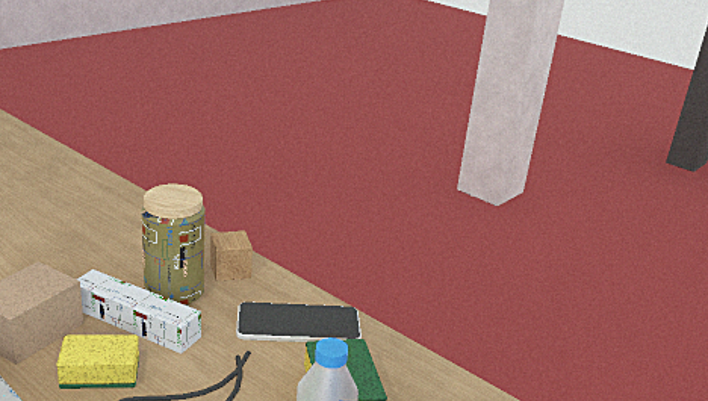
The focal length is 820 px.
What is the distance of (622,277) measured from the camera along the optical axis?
103.24 inches

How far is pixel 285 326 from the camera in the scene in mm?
1050

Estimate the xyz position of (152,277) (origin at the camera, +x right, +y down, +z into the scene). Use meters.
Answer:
(-0.265, 0.101, 1.058)

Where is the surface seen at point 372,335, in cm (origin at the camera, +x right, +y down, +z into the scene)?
(2.4, 17.7, 106.6)

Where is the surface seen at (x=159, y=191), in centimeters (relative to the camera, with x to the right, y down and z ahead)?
(-25.2, -1.1, 105.1)

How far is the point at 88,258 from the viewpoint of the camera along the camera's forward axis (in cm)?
116.7

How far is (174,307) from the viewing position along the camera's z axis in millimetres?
1007

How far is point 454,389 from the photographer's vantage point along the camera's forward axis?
982 mm

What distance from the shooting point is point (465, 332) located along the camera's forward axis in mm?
2264

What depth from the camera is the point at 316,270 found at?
97.75 inches

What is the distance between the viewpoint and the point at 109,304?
39.99 inches

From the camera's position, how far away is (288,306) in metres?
1.092
